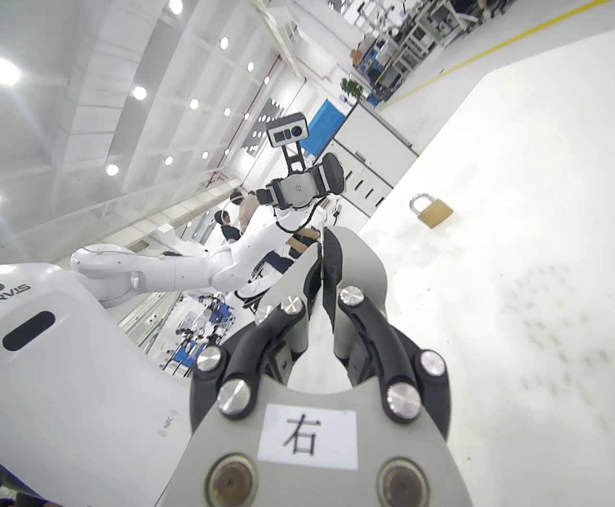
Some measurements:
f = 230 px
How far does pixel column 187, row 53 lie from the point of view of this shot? 3.29 metres
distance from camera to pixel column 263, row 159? 6.09 metres
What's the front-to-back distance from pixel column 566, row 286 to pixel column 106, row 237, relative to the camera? 4.10 metres
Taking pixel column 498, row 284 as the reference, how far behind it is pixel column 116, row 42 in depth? 2.04 metres
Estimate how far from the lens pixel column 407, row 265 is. 0.39 metres
